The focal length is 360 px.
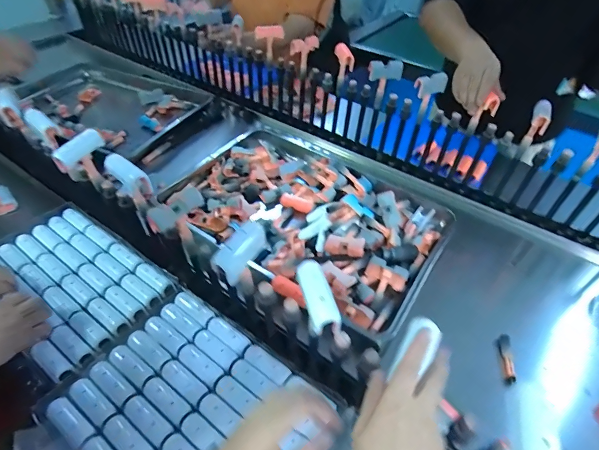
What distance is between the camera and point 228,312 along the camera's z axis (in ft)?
2.048

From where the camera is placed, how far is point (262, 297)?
470 millimetres

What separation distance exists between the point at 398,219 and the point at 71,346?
2.075 ft

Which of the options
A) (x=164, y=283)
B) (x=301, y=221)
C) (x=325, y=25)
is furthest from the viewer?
(x=325, y=25)

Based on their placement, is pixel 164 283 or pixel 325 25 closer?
pixel 164 283

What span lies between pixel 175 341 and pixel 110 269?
0.696 feet

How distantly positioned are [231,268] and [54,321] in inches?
14.31

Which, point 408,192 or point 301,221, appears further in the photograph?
point 408,192

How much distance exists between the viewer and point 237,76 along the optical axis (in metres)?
1.139

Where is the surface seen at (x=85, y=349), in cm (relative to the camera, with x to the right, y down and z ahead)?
(-32.6, 19.0, 55.0)

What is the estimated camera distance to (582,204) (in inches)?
29.63

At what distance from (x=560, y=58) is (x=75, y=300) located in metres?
1.154

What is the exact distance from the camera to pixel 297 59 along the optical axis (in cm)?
92.2

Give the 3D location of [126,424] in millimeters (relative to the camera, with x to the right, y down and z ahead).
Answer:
(-232, 268, 485)

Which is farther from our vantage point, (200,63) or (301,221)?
(200,63)

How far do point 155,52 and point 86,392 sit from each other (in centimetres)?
113.0

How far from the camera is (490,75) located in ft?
2.375

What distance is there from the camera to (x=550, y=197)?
77.9 cm

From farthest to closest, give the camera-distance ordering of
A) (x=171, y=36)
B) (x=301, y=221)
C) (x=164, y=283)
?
(x=171, y=36)
(x=301, y=221)
(x=164, y=283)

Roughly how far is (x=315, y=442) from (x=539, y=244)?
0.798 metres

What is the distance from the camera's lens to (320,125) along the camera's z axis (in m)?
1.048

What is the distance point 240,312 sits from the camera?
2.096 feet

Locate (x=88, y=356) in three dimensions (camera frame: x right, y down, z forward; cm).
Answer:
(-32.0, 19.8, 54.8)
